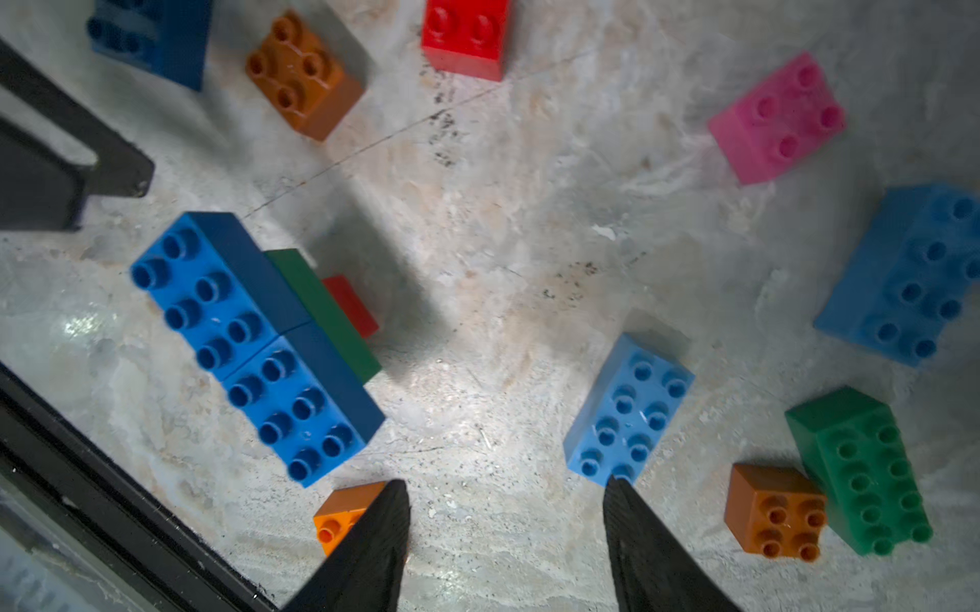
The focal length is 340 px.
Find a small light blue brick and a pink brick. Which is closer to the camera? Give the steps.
Small light blue brick: at (641, 385), depth ~ 15.4 cm
Pink brick: at (787, 118), depth ~ 13.0 cm
Compare the depths: 13.0 < 15.4
Closer to the camera: pink brick
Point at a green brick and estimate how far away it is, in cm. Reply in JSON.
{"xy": [845, 430], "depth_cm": 15.1}
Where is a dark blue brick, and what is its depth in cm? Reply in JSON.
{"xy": [151, 34], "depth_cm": 14.4}
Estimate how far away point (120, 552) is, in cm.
21.3
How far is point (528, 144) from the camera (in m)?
0.16
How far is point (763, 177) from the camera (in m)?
0.14
